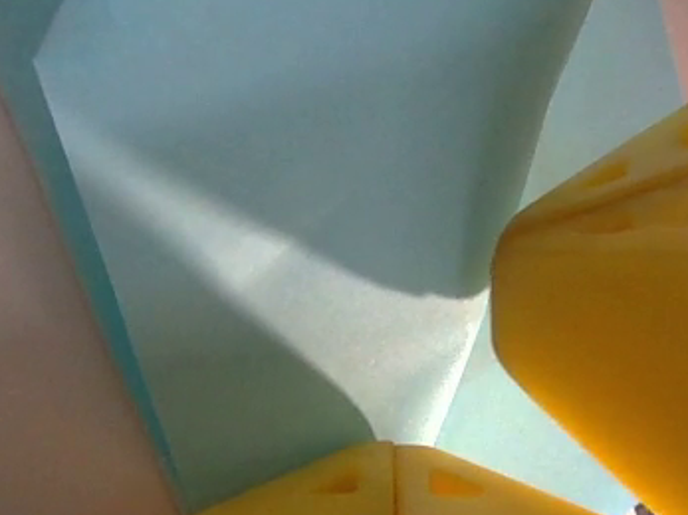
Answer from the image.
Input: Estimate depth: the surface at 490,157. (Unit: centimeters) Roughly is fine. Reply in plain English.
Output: I'd say 10 centimetres.
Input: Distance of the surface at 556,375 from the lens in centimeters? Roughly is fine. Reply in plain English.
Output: The camera is 8 centimetres from the surface at 556,375.
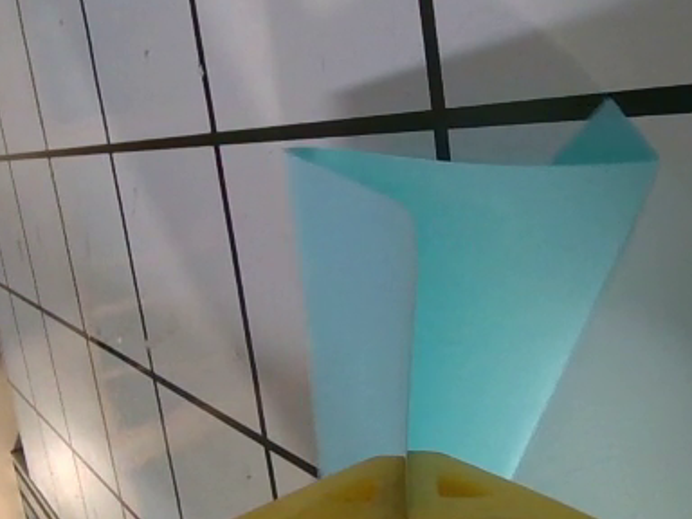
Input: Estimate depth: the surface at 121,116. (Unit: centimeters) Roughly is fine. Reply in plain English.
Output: I'd say 28 centimetres.
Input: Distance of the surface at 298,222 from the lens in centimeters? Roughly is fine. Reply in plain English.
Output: The camera is 19 centimetres from the surface at 298,222.
